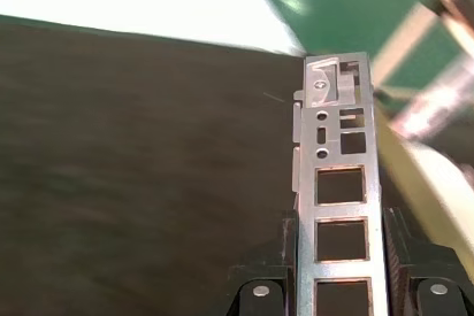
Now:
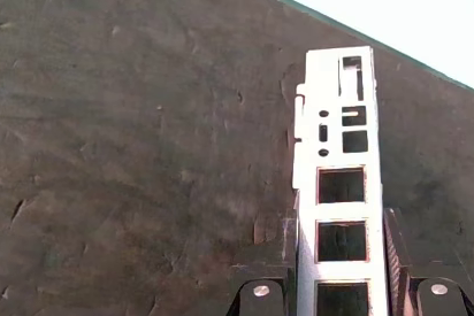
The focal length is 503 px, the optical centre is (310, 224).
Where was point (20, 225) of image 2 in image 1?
out of view
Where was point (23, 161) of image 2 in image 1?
out of view
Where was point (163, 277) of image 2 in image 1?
[27, 235]
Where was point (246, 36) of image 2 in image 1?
[27, 68]
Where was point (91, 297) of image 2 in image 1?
out of view
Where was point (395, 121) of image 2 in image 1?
[167, 91]
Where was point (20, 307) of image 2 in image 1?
out of view
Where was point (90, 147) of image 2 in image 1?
out of view
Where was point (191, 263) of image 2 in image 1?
[43, 222]
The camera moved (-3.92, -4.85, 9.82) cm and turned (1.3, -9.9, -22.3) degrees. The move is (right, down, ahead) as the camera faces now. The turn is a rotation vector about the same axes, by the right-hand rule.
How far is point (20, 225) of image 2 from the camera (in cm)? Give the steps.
Match in image 1: out of view, so can't triangulate
Depth ≈ 13.5 cm
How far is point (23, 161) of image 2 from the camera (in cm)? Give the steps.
Match in image 1: out of view, so can't triangulate
Depth ≈ 14.0 cm
